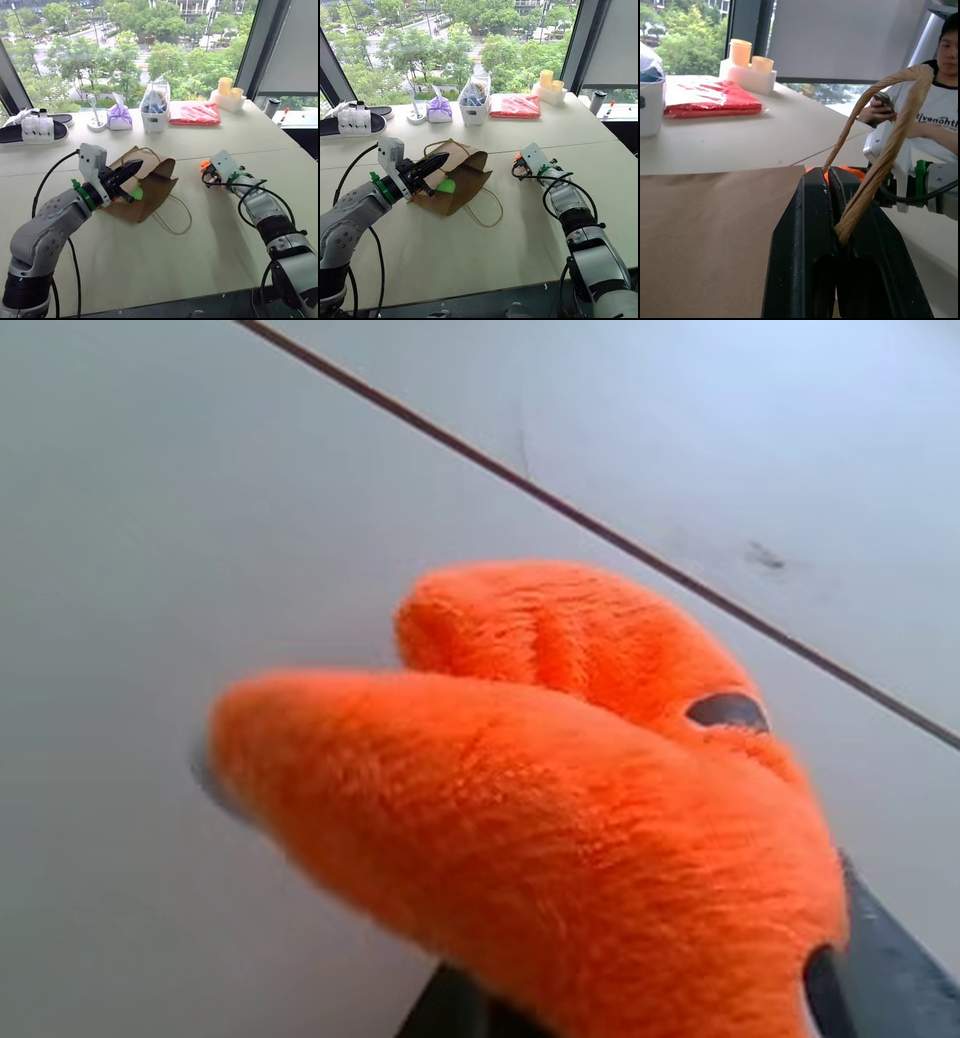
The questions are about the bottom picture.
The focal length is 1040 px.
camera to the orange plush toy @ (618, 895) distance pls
61 mm

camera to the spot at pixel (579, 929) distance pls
61 mm

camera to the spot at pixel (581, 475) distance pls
163 mm

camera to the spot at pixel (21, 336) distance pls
133 mm

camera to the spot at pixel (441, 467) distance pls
151 mm

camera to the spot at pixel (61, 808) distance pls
95 mm

